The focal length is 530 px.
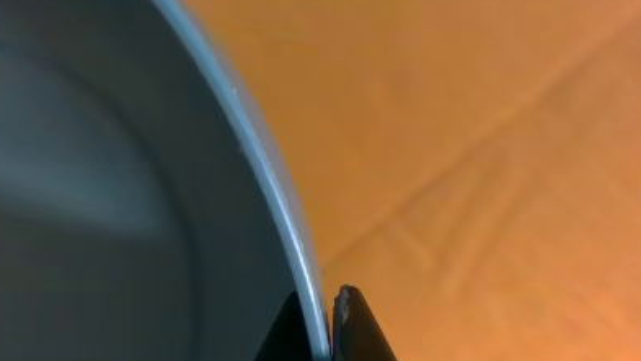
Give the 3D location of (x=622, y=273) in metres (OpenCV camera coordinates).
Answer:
(0.241, 0.074, 0.430)

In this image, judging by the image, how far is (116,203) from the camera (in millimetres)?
126

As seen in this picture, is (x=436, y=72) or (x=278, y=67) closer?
(x=436, y=72)

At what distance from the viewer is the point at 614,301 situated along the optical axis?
0.442 m

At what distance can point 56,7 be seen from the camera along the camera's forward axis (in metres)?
0.111

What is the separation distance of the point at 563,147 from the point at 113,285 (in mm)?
375

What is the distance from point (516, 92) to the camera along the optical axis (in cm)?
41.4

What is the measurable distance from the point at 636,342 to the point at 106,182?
0.466m

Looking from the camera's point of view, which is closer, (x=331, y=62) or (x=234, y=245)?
(x=234, y=245)

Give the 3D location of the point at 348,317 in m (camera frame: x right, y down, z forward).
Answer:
(0.004, 0.021, 0.083)

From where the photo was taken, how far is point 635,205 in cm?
40.5

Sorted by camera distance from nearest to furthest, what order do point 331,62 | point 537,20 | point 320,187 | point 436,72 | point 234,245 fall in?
point 234,245, point 537,20, point 436,72, point 331,62, point 320,187

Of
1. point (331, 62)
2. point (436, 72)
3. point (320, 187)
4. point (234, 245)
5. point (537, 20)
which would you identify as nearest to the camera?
point (234, 245)

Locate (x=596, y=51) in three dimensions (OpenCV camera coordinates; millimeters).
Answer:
(198, -93, 376)

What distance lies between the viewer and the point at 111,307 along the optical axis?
0.131 m

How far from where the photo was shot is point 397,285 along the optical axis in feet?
1.780

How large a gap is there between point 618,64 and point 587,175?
8.8 centimetres

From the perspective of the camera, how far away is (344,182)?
1.727 ft

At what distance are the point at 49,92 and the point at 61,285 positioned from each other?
0.155 ft

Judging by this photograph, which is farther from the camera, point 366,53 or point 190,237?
point 366,53

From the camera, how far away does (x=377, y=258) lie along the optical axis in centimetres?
54.2

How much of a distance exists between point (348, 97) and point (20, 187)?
1.257 feet

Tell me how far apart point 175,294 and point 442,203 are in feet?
1.256
